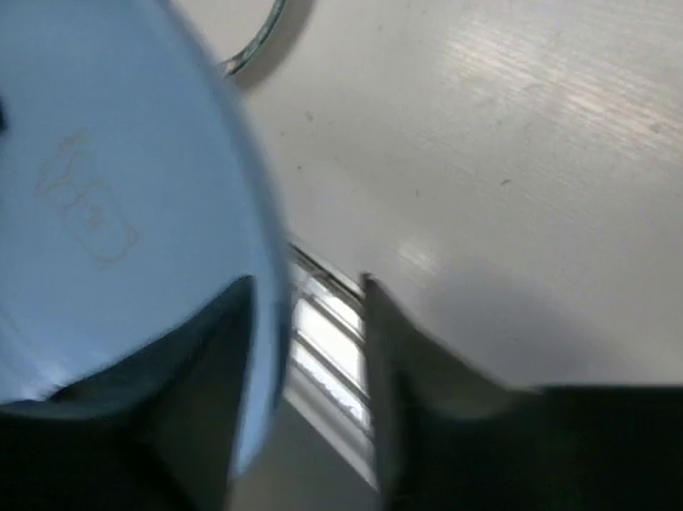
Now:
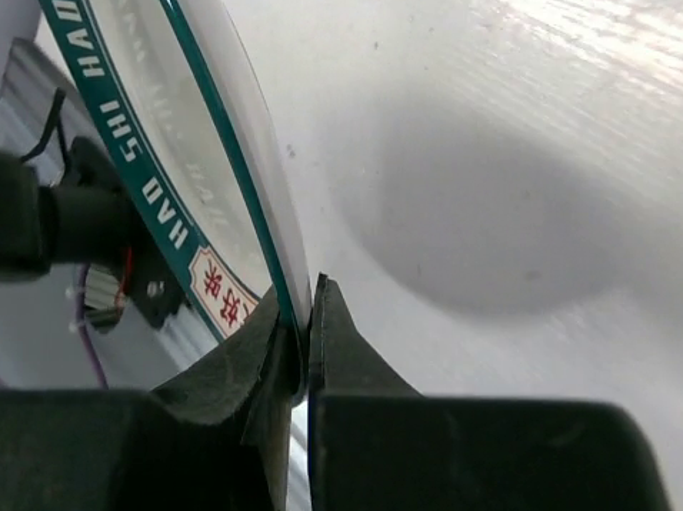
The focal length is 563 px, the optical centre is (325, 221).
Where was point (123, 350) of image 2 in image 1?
hidden
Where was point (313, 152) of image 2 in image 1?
[326, 112]
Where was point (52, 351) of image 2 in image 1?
hidden
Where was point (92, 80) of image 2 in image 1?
hidden
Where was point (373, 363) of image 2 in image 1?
on the gripper
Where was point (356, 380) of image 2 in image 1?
on the gripper
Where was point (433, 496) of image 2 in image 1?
on the gripper
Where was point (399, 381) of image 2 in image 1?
on the gripper
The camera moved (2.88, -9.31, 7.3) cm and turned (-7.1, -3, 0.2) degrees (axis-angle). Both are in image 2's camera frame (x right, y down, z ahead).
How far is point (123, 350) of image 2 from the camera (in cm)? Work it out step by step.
Same point in image 1: hidden, so can't triangulate
Depth by eye: about 47.7 cm
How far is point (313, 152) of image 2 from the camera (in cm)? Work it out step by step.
Same point in image 1: (326, 112)
Lens distortion: small
With the camera's turn undone = (326, 112) rotated by (7.1, 3, -0.2) degrees = (356, 37)
Parallax in y = 37 - 152 = -115 px
Pixels from centre = 37 - 221 = -184 px
Depth = (focal length * move down - pixels from centre * move ahead) / parallax = (563 * (-9.31) - (-184) * 7.3) / (-115) = (-5241.53 - (-1343.2)) / (-115) = -3898.33 / (-115) = 33.9 cm
